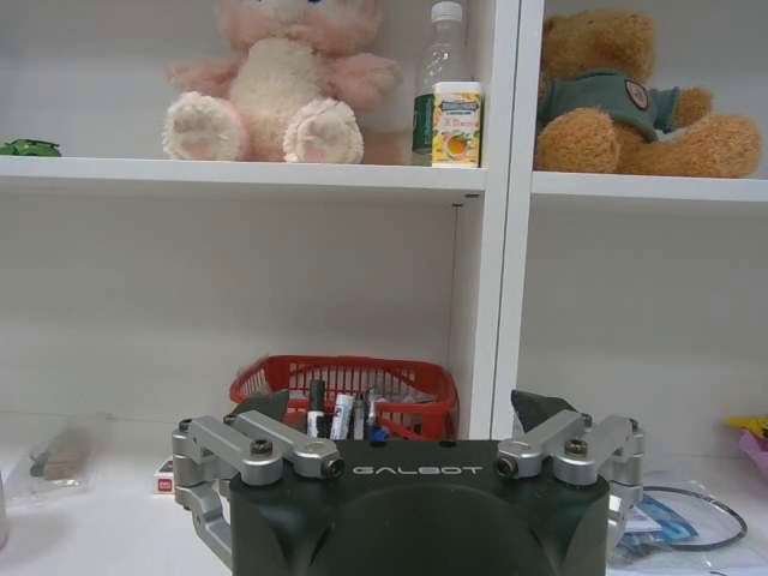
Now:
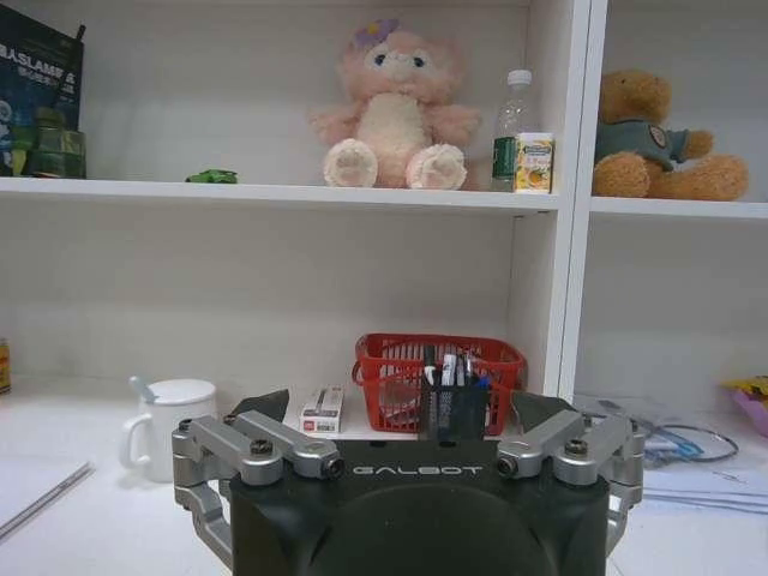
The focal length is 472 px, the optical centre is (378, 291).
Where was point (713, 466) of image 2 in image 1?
[710, 558]
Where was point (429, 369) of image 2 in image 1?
[313, 414]
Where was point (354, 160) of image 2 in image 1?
[198, 122]
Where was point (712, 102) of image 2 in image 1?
[711, 57]
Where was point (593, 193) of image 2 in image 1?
[536, 167]
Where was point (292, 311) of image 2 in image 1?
[179, 326]
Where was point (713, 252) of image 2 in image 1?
[712, 252]
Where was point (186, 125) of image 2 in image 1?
[41, 91]
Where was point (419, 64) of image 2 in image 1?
[315, 0]
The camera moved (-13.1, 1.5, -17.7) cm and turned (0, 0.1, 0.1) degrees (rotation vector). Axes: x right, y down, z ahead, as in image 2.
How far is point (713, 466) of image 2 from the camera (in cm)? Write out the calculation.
In image 1: (710, 558)
Lens distortion: small
Corrected for the turn = (710, 558) rotated by (0, -0.1, -0.1) degrees = (709, 557)
Shift in y = 557 - 466 = 91 px
Pixels from centre = 557 - 291 = 266 px
Depth = (focal length * move down - pixels from centre * move ahead) / shift = (472 * 1.5 - 266 * (-17.7)) / 91 = (708 - (-4708.2)) / 91 = 5416.2 / 91 = 59.5 cm
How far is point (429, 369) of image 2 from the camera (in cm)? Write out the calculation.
In image 1: (313, 414)
Lens distortion: small
Corrected for the turn = (313, 414) rotated by (0, -0.1, -0.1) degrees = (312, 414)
Shift in x = 312 - 429 = -117 px
Pixels from centre = 312 - 378 = -66 px
Depth = (focal length * move right - pixels from centre * move ahead) / shift = (472 * (-13.1) - (-66) * (-17.7)) / (-117) = (-6183.2 - 1168.2) / (-117) = -7351.4 / (-117) = 62.8 cm
